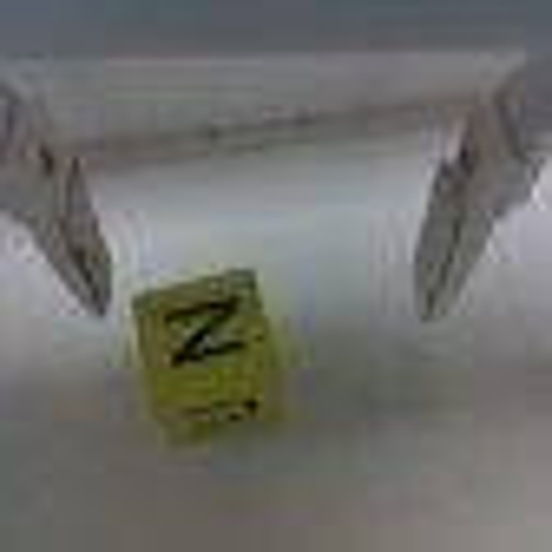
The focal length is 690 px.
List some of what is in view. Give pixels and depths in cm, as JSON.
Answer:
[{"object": "yellow block", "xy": [213, 358], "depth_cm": 17.8}]

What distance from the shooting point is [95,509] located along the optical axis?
195mm

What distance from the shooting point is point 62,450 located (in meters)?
0.203

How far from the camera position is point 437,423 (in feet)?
0.669

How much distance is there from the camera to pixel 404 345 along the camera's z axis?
216mm

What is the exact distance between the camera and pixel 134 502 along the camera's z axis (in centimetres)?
19.5

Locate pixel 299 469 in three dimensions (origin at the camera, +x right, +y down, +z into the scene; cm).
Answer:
(0.5, 5.5, 19.9)

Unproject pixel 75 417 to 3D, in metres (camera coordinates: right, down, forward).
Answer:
(-0.062, 0.042, 0.208)

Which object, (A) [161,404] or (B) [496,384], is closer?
(A) [161,404]

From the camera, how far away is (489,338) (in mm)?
216

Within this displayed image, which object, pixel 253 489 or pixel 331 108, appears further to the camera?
pixel 331 108

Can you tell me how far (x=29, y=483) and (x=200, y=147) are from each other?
12.7cm

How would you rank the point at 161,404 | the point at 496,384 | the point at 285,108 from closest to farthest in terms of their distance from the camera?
1. the point at 161,404
2. the point at 496,384
3. the point at 285,108

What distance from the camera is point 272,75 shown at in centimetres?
23.8

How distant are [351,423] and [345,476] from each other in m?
0.015

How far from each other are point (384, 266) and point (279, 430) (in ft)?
0.213

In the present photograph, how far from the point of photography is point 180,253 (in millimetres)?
233

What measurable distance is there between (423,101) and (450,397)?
11.3cm
